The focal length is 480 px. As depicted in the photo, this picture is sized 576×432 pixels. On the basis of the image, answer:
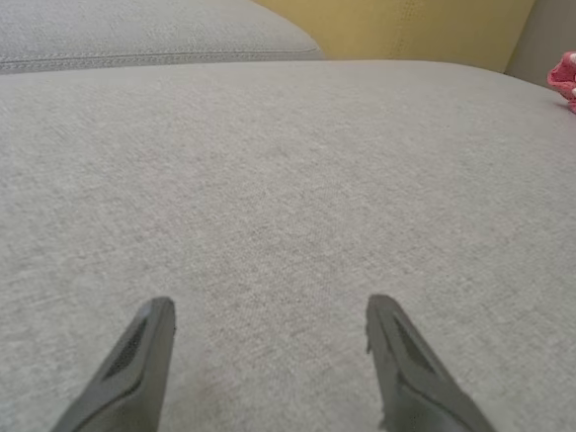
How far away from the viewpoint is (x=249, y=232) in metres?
0.156

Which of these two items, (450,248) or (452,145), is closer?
(450,248)

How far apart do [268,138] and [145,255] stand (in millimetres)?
102

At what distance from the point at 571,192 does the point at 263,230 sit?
6.75 inches

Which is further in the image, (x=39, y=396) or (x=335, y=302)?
(x=335, y=302)

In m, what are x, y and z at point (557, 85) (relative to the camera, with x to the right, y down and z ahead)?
(0.216, -0.104, 0.407)

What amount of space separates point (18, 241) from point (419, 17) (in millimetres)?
624

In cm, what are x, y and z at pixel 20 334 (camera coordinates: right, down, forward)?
(-6.2, 2.7, 10.6)

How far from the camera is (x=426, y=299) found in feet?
0.483

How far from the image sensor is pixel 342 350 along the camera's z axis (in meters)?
0.122

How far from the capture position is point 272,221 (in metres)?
0.164

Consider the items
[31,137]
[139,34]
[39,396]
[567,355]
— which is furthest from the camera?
[139,34]

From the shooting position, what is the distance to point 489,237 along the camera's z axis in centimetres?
18.7

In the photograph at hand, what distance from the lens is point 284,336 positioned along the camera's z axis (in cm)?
12.2

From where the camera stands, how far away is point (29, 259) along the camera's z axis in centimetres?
12.7

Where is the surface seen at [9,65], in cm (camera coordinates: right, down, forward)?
(-23.9, -12.9, 41.8)

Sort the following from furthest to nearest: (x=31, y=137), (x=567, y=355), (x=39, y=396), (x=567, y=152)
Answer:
(x=567, y=152), (x=31, y=137), (x=567, y=355), (x=39, y=396)

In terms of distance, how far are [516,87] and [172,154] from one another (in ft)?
1.195

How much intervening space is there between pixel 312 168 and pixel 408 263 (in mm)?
63

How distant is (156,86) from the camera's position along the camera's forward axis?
0.266m

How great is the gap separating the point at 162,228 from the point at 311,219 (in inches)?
2.02

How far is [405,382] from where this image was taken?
0.080m

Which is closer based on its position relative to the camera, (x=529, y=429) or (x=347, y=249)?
(x=529, y=429)
